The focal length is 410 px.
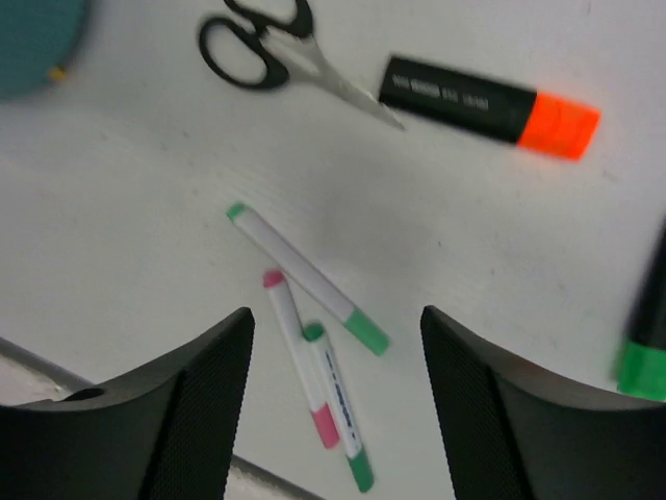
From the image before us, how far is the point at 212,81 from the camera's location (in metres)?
0.220

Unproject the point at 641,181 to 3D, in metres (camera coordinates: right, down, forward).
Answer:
(0.157, -0.039, 0.212)

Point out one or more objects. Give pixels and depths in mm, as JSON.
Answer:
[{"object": "black-handled scissors", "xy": [273, 50], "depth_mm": 210}, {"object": "green-capped black highlighter", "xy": [643, 344], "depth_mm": 223}]

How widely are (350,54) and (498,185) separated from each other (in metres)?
0.104

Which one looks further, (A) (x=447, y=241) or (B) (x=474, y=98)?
(A) (x=447, y=241)

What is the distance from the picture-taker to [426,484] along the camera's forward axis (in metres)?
0.278

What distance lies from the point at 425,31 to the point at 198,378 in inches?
7.61

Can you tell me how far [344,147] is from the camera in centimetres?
22.2

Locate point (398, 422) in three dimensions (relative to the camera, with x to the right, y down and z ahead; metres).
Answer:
(0.037, 0.108, 0.266)

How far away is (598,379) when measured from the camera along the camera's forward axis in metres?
0.245

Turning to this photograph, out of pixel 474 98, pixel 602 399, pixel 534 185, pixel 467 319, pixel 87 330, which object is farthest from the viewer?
pixel 87 330

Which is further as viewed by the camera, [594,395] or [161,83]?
[161,83]

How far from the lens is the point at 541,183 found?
0.217m

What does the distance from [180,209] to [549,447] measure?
0.229 meters

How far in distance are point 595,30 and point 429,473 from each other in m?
0.275

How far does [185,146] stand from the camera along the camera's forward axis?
9.09 inches

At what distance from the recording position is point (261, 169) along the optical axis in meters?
0.230

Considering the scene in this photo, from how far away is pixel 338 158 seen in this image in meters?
0.225
